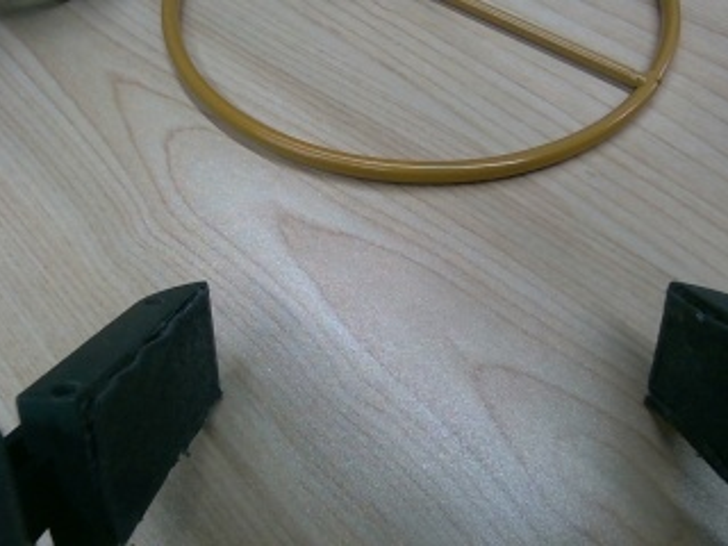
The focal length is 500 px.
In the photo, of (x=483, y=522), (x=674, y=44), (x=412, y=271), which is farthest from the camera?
(x=674, y=44)

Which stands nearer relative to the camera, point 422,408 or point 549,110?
point 422,408

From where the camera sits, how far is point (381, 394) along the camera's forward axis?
103 millimetres

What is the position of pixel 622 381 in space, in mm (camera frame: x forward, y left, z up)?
(102, -55, -23)

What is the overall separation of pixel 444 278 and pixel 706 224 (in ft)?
0.227

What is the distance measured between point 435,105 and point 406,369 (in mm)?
79

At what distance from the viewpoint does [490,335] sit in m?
0.108

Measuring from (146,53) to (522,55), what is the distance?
11.6cm

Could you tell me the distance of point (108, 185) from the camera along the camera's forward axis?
0.433ft

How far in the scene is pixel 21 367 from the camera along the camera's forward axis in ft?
0.358

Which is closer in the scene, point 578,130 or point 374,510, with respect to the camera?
point 374,510

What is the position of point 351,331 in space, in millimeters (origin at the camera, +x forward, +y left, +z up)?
(110, 3, -13)

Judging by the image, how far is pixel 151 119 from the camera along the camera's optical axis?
143 millimetres

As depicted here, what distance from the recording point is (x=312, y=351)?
4.27 inches

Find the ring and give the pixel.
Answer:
(422,169)

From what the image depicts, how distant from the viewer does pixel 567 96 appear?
142 mm

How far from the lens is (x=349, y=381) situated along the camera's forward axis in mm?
105

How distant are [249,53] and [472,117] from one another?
0.072m
